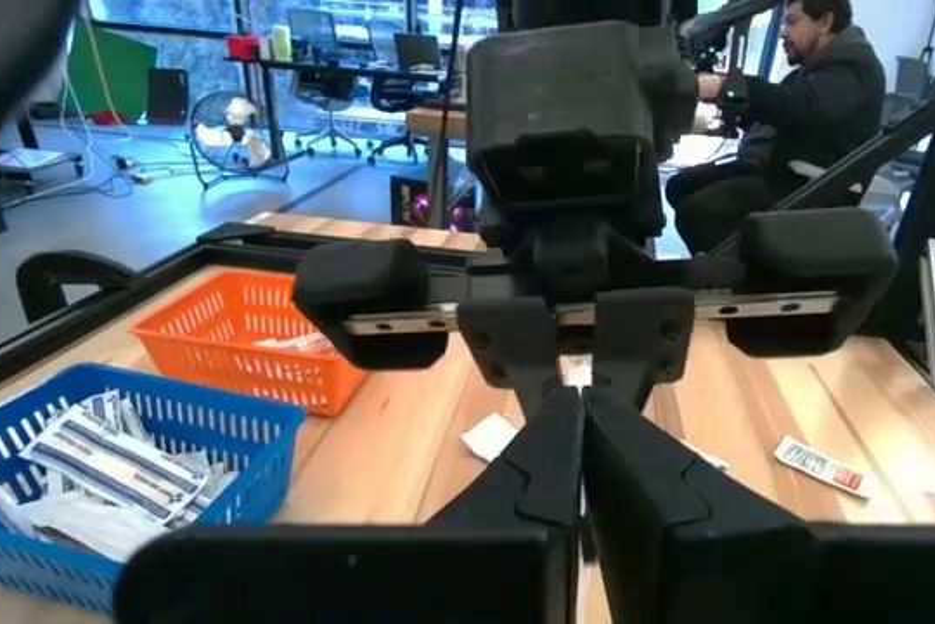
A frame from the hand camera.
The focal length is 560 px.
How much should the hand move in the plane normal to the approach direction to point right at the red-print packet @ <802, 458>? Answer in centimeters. 17.4 centimeters right, 16.5 centimeters down
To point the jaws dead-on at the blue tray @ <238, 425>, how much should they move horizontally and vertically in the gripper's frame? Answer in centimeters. 17.7 centimeters left, 11.0 centimeters down
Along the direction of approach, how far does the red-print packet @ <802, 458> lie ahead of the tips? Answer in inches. 9.0 inches
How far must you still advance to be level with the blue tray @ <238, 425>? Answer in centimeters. 17.8 centimeters
